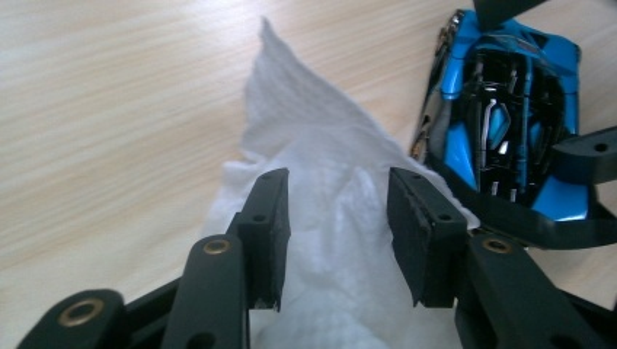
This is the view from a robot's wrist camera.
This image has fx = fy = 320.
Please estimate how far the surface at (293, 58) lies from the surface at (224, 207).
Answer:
95 mm
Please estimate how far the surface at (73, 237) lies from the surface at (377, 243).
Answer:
113 mm
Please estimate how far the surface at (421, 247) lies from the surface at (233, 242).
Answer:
44 mm
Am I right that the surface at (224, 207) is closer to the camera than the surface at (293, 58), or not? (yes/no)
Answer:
yes
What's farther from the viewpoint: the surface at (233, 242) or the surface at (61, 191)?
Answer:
the surface at (61, 191)
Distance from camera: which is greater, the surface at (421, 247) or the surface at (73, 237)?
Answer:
the surface at (73, 237)
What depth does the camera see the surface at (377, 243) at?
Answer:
107 mm
